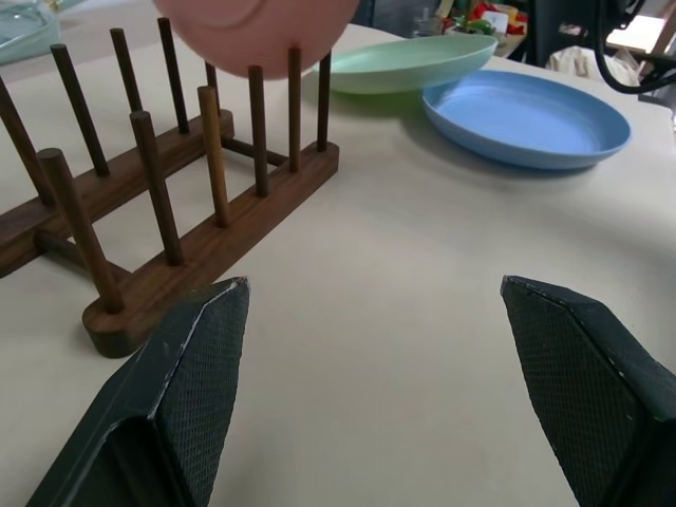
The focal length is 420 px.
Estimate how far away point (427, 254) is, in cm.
25.6
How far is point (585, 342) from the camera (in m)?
0.07
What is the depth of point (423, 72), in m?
0.37
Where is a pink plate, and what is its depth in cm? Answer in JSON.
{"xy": [236, 34], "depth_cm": 25.5}
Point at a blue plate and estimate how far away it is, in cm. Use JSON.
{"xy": [514, 118], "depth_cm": 41.7}
